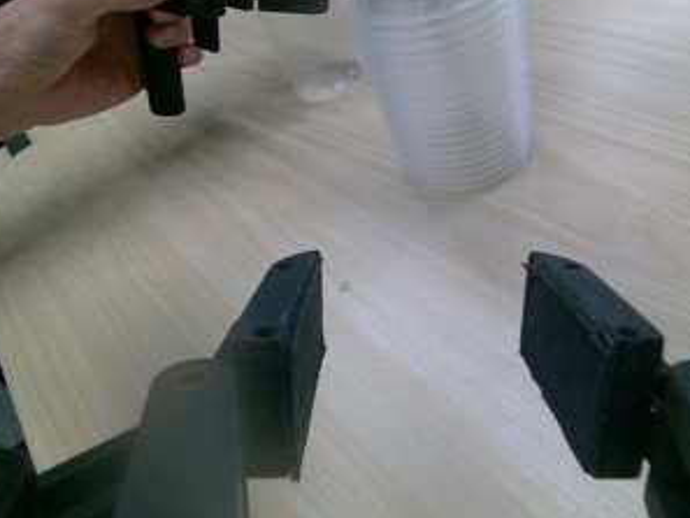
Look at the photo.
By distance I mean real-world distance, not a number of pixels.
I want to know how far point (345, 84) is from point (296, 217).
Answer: 4.8 inches
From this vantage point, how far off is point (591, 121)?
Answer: 9.8 inches
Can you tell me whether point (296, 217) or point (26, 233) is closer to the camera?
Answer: point (296, 217)
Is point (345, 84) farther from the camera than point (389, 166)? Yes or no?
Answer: yes
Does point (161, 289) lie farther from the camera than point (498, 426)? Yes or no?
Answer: yes
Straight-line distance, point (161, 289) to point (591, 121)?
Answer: 9.5 inches
